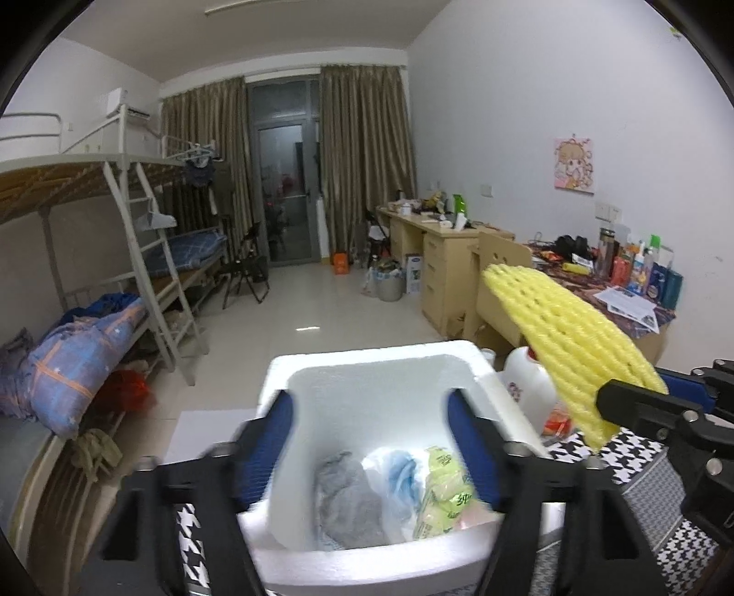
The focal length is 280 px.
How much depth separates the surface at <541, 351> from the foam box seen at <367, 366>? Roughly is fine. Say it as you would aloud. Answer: eleven centimetres
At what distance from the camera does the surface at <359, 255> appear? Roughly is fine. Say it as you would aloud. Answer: three hundred thirty-one centimetres
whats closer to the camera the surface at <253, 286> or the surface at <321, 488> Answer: the surface at <321, 488>
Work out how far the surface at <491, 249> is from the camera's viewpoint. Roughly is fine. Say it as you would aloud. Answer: one hundred twelve centimetres
